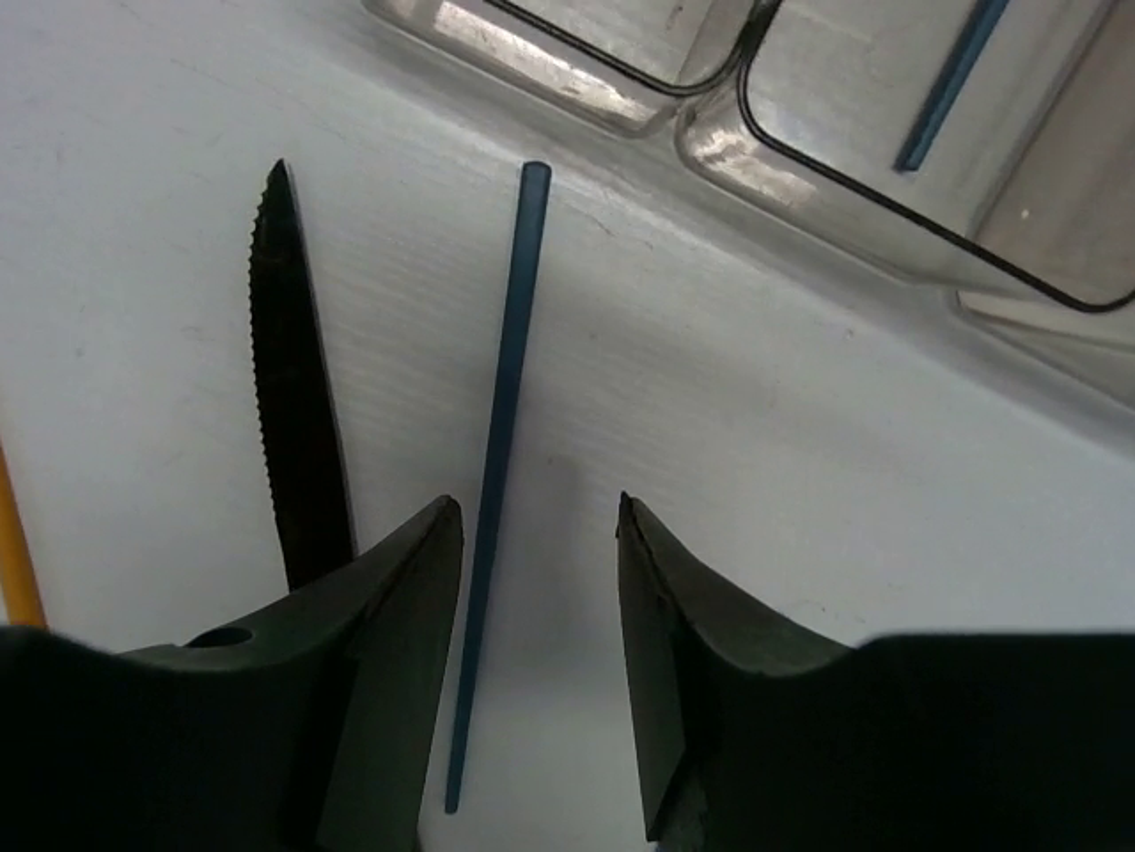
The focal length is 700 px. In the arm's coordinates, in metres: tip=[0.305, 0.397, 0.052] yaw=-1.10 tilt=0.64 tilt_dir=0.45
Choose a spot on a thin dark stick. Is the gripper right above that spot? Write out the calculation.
Thin dark stick: at (497, 465)
Where the gripper would land: (542, 468)
Offset right in the picture ~ -0.012 m
Offset up in the picture ~ 0.001 m
Picture right, in the arm's axes = (cos(yaw), sin(yaw)) = (cos(-1.10), sin(-1.10)) = (0.454, -0.891)
Picture up, in the arm's axes = (-sin(yaw), cos(yaw)) = (0.891, 0.454)
Move = offset right * picture right + offset up * picture up = -0.012 * (0.454, -0.891) + 0.001 * (0.891, 0.454) = (-0.005, 0.011) m
Target = tip + move = (0.305, 0.397) + (-0.005, 0.011) = (0.300, 0.408) m
Distance to move = sqrt((-0.005)**2 + 0.011**2) = 0.012 m
Lined up (within 0.02 m)? 0.012 < 0.02, so yes
